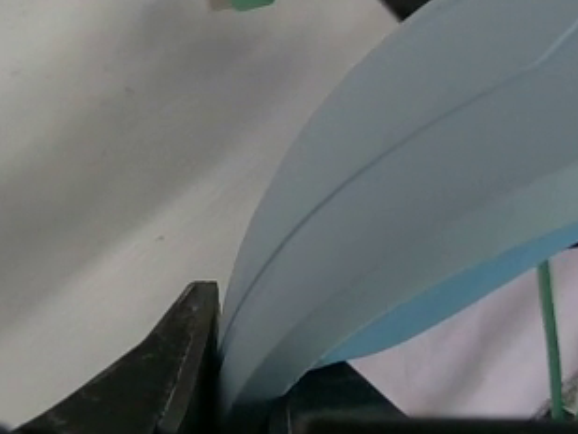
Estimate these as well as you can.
Which one's nearer, the spot at [556, 210] or the spot at [180, 143]? Answer in a sentence.
The nearer one is the spot at [556, 210].

At what distance from the camera does the spot at [17, 79] appear? (in centimetres) Answer in a sentence.
It's 22.0 cm away.

Please identify which of the spot at [412, 358] and the spot at [79, 333] is nearest the camera. Answer in a sentence.
The spot at [79, 333] is in front.

the depth at the spot at [178, 343]? (in centimetres) Tell me briefly.
Close to 10.4 cm.

the depth at the spot at [128, 292]? (in centimetres) Tell me briefly.
29.3 cm.

In the actual world, the spot at [128, 292] is how far from the spot at [79, 333]? (in centimetres) Answer in a sentence.
They're about 2.5 cm apart.

What's the spatial distance between the spot at [180, 143] and the spot at [178, 343]? (in centimetres) Tell me briefly.
18.1 cm or so.

need distance the spot at [17, 79] to the spot at [556, 210]
(in centimetres) Answer in a sentence.
They're about 19.1 cm apart.

